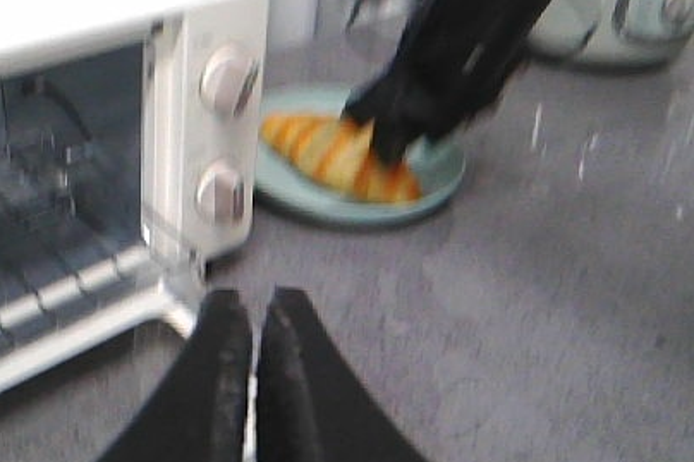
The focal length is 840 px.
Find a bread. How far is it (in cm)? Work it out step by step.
Location: (328, 148)
Endpoints: (334, 187), (351, 121)
Size in the image = sqrt((351 - 334)**2 + (187 - 121)**2) = 68 px
Real size ~ 5.5 cm
Depth = focal length * real size / size in the image = 840 * 5.5 / 68 = 67.9 cm
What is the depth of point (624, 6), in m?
0.859
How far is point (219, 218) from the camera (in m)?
0.521
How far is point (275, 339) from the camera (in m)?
0.095
